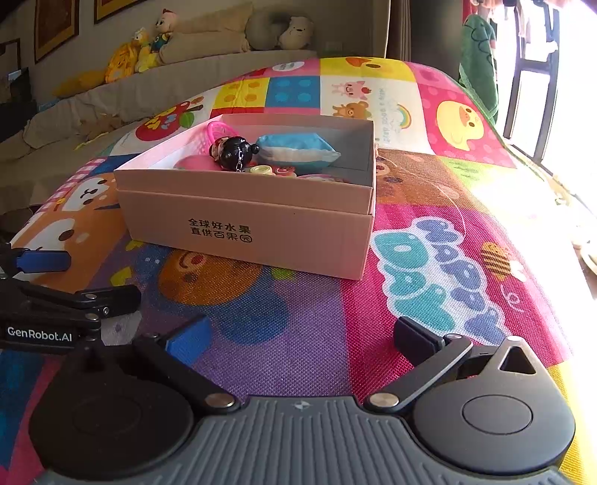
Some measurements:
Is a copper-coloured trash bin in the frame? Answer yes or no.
No.
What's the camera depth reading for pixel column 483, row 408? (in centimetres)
Approximately 5 centimeters.
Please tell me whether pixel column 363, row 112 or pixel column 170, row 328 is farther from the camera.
Pixel column 363, row 112.
